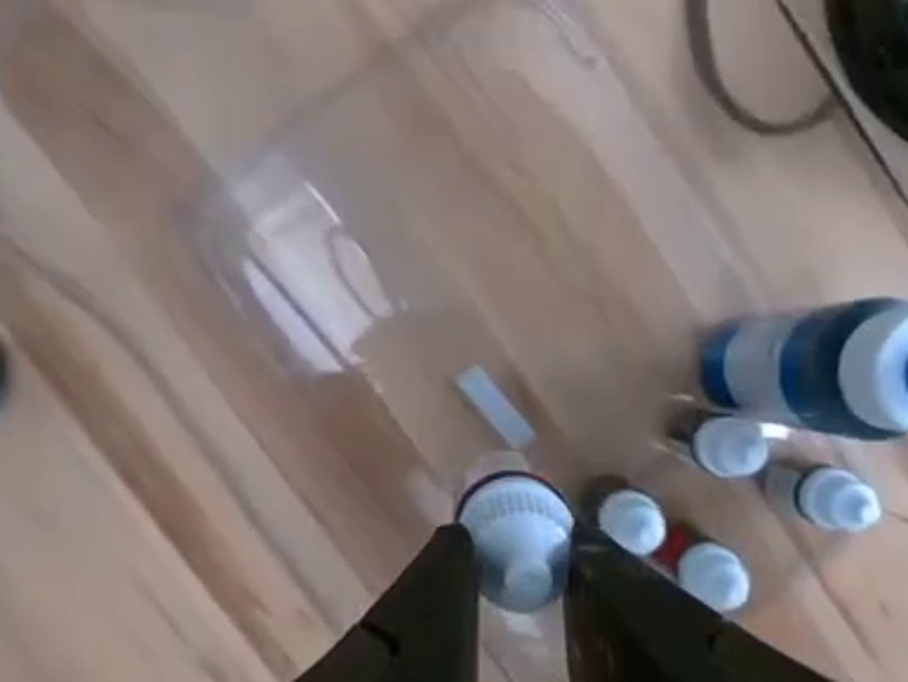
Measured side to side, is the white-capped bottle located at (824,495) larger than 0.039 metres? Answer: no
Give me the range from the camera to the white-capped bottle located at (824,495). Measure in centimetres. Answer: Around 22.8 centimetres.
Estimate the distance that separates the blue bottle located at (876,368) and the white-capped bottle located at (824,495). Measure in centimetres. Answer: That's roughly 7.0 centimetres.
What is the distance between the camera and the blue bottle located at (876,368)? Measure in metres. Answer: It's about 0.169 metres away.
